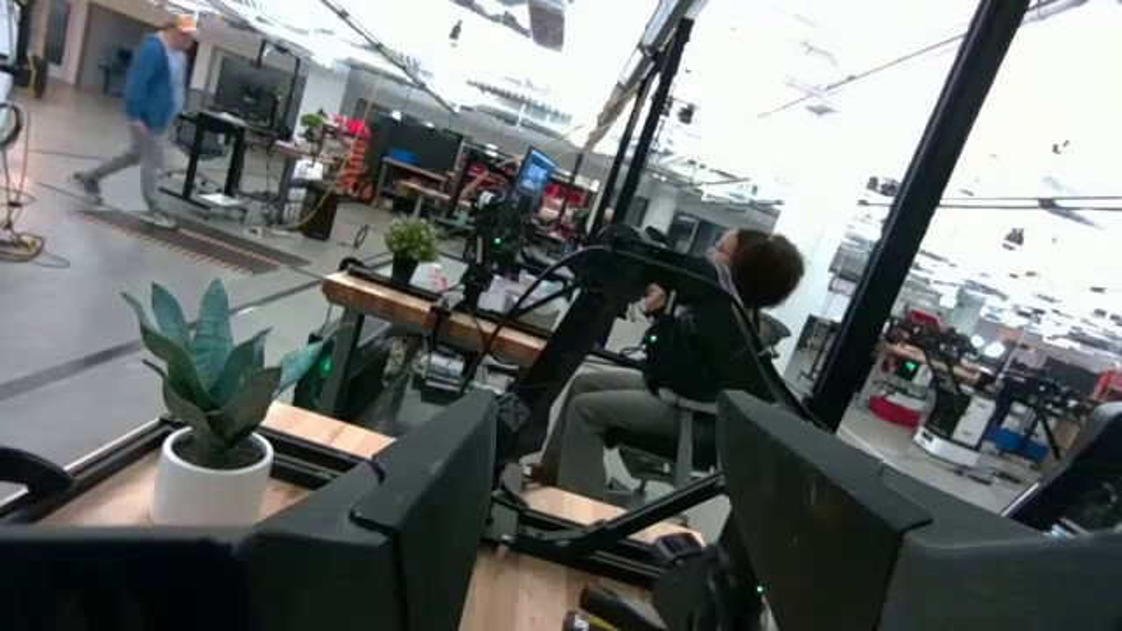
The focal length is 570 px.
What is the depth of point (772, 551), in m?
0.084
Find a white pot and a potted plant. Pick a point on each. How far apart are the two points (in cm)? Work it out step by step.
White pot: pixel (204, 496), depth ~ 54.8 cm
Potted plant: pixel (411, 237), depth ~ 195.2 cm
Gap in the image plane ~ 49.0 cm
Depth gap = 195.2 - 54.8 = 140.4 cm
Total distance = sqrt(gap in the image plane**2 + depth gap**2) = sqrt(49.0**2 + 140.4**2) = 148.7 cm
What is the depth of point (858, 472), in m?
0.071
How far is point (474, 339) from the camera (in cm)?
175.7
